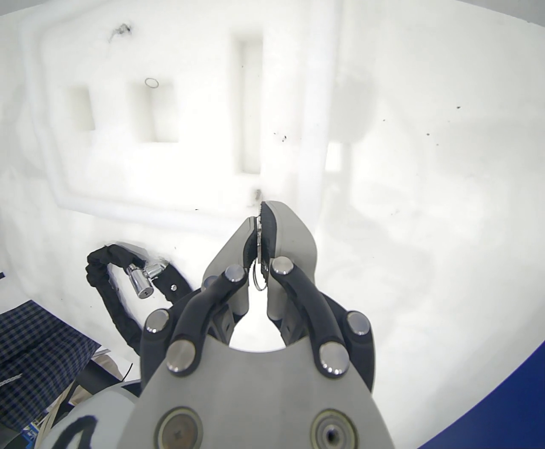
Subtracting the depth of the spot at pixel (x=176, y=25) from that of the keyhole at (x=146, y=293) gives 0.10m.
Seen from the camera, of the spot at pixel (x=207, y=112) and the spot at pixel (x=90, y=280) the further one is the spot at pixel (x=90, y=280).
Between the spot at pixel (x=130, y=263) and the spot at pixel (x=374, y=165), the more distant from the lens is the spot at pixel (x=130, y=263).
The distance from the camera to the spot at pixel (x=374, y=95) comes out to 0.15m.
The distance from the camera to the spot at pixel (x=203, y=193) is 0.18m.
